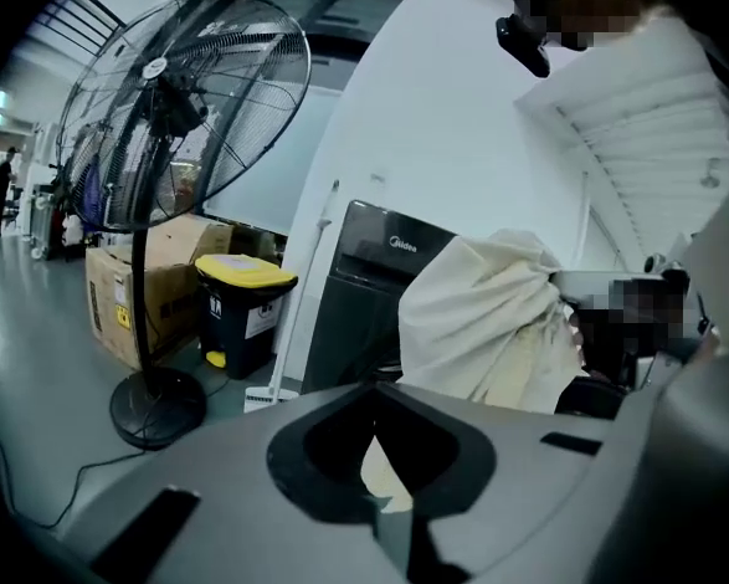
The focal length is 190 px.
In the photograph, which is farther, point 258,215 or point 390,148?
point 258,215

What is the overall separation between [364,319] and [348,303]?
0.041 m

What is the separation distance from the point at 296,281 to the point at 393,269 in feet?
2.588

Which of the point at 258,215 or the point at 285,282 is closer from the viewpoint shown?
the point at 285,282

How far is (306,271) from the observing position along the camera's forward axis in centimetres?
55.9

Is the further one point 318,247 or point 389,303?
point 318,247

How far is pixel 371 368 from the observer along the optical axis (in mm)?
359

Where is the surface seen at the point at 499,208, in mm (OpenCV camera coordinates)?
(907, -563, 1018)

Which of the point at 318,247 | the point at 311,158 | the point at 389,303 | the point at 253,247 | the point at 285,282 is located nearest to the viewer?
the point at 389,303

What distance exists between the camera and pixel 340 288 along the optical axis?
0.317m

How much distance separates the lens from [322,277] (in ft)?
3.382

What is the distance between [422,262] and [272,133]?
1.624 meters

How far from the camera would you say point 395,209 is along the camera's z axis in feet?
3.244

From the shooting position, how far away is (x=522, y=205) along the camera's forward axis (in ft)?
3.352

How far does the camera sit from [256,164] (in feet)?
3.763

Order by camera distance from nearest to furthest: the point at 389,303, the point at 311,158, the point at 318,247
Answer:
the point at 389,303 < the point at 318,247 < the point at 311,158

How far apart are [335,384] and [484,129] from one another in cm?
164.8

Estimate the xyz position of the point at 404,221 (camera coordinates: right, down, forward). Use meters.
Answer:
(0.066, -0.118, 0.297)

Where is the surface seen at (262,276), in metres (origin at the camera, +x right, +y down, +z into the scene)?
(-0.458, -0.068, 0.784)

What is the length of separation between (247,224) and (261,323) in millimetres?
881

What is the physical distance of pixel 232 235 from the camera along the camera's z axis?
1409mm

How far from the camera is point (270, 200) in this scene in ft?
4.043

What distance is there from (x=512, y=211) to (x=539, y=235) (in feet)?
1.171
